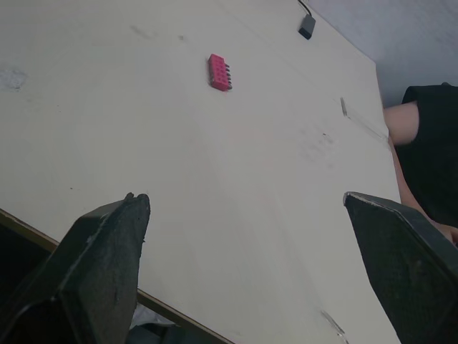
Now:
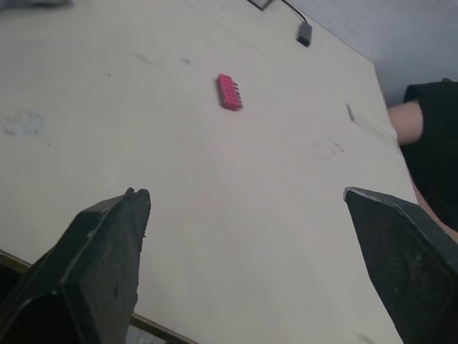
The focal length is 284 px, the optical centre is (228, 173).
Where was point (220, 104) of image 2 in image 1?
[210, 84]
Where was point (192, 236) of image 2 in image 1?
[164, 201]
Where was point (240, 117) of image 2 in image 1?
[230, 100]
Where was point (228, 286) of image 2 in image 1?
[194, 250]
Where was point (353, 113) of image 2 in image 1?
[346, 108]
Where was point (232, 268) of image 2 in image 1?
[201, 235]
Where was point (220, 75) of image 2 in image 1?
[212, 55]
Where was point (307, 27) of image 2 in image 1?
[311, 20]
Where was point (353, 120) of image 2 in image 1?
[345, 114]
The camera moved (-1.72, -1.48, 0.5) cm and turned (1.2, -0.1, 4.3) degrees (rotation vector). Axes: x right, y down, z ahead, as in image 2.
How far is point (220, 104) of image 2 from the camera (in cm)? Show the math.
Match in image 1: (210, 84)
Lens distortion: small
Without the rotation = (210, 84) rotated by (-1.2, 0.1, -4.3) degrees = (204, 92)
Parallax in x = 204 - 220 = -16 px
Pixels from centre = 204 - 228 = -24 px
Depth = (focal length × move right - pixels from centre × move ahead) / parallax = (284 × (-1.72) - (-24) × 0.5) / (-16) = (-488.48 - (-12)) / (-16) = -476.48 / (-16) = 29.8 cm
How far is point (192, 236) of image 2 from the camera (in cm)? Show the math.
Match in image 1: (164, 201)
Lens distortion: small
Without the rotation = (164, 201) rotated by (-1.2, 0.1, -4.3) degrees = (167, 212)
Parallax in x = 167 - 192 = -25 px
Pixels from centre = 167 - 228 = -61 px
Depth = (focal length × move right - pixels from centre × move ahead) / parallax = (284 × (-1.72) - (-61) × 0.5) / (-25) = (-488.48 - (-30.5)) / (-25) = -457.98 / (-25) = 18.3 cm
